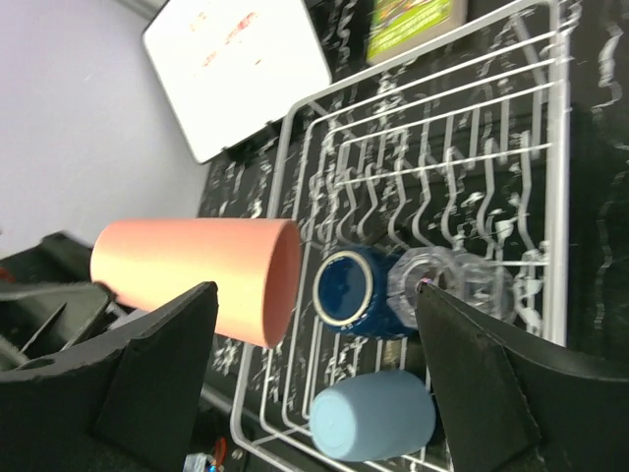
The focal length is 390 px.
To turn away from the salmon-pink cup near column 149, row 261, should the wrist camera pan right or left?
(A) left
(B) right

B

Would the salmon-pink cup near column 149, row 261 have to move rightward in the picture to reach its centre?
(A) no
(B) yes

B

Which statement about distance from the camera is false: the dark blue cup near column 350, row 279 is nearer or the salmon-pink cup near column 149, row 261 is nearer?
(A) the dark blue cup is nearer
(B) the salmon-pink cup is nearer

A

